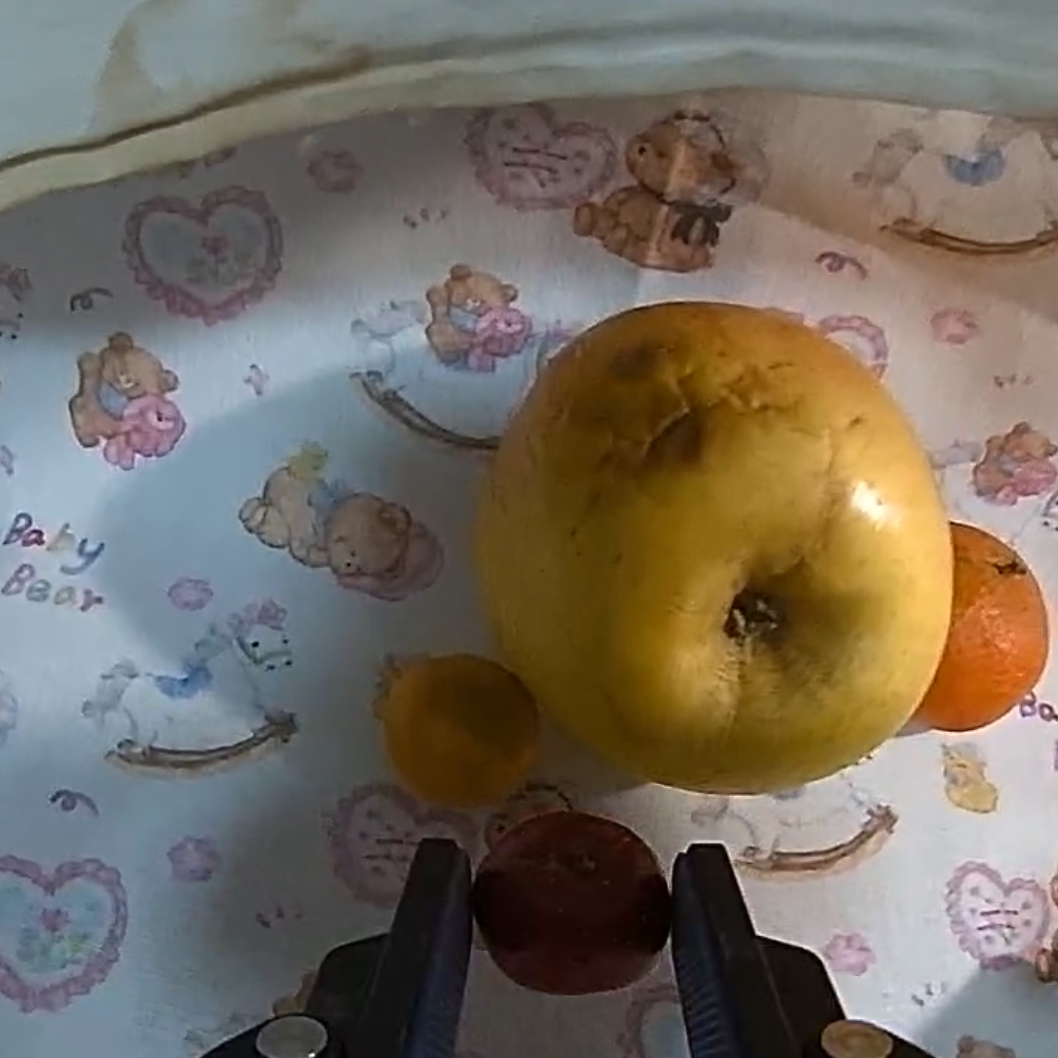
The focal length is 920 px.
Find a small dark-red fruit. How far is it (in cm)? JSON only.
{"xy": [569, 900], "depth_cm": 12.2}
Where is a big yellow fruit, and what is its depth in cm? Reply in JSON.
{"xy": [711, 565], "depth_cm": 13.3}
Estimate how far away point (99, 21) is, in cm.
7.9
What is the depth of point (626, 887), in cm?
12.3
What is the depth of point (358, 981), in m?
0.091
